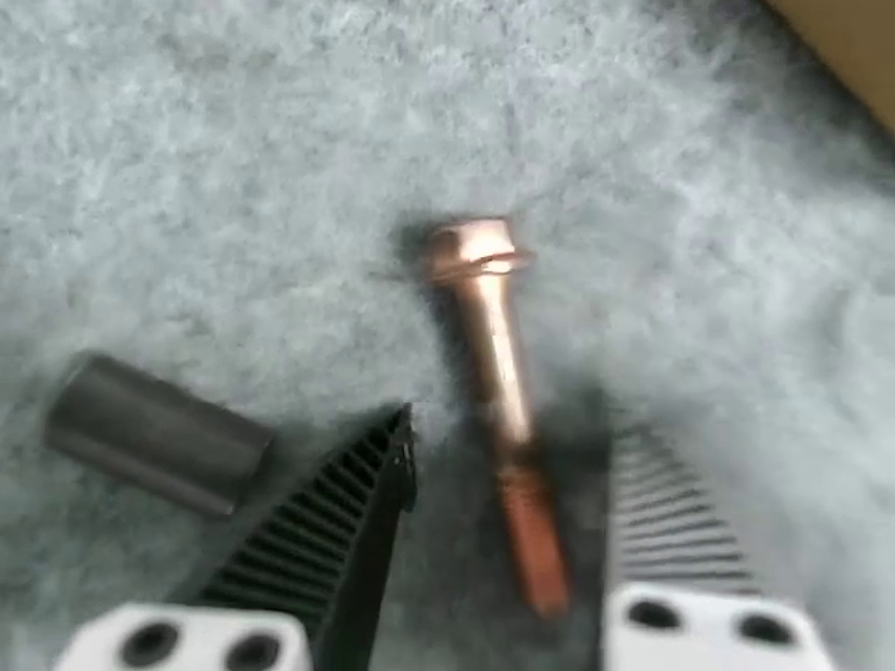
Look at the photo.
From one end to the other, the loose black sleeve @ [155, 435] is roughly 35 mm.
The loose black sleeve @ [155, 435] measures 18 mm across.
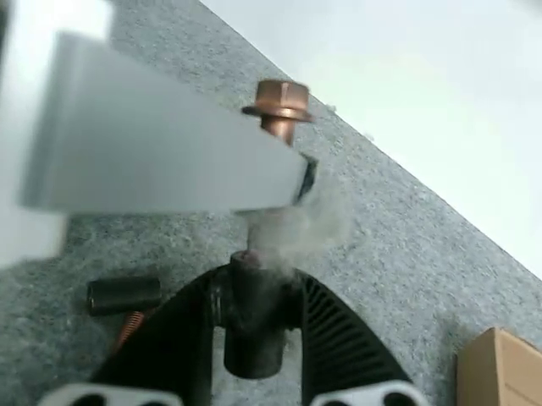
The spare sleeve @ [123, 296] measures 18 mm across.
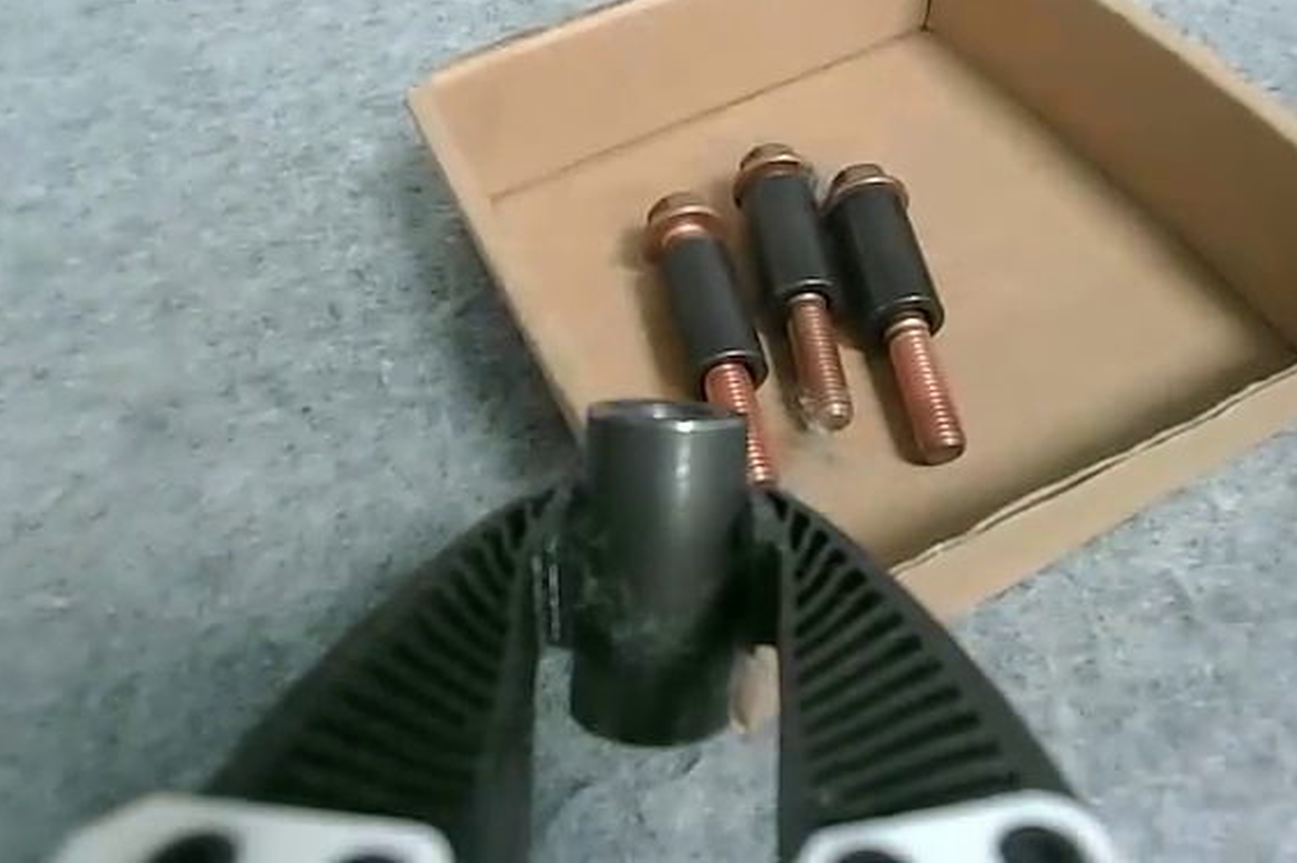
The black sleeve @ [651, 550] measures 21 mm across.
